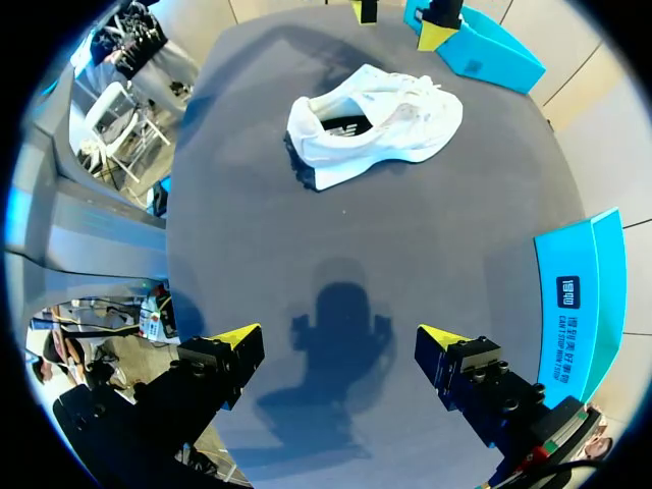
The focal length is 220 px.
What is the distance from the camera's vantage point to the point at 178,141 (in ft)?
1.014

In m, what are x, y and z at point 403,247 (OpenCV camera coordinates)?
(0.085, -0.005, 0.277)

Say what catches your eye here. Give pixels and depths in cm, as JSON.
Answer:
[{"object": "shoe", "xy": [377, 122], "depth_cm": 20.0}]

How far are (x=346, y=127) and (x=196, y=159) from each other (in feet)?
0.903

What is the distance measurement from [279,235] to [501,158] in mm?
419

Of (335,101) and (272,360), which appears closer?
(335,101)

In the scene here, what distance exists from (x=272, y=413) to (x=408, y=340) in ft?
0.770

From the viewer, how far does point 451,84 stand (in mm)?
319

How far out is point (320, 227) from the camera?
28.2cm

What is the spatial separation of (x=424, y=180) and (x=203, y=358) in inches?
12.65

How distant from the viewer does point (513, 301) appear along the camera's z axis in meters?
0.264

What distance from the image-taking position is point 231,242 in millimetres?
281

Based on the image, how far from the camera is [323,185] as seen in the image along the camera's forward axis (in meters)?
0.282

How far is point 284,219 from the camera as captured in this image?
28.4cm

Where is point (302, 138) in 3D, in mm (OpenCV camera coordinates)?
(-41, -120, 204)

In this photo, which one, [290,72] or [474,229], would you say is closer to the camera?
[474,229]

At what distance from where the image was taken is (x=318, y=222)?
283 mm

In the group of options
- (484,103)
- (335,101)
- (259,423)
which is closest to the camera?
(335,101)
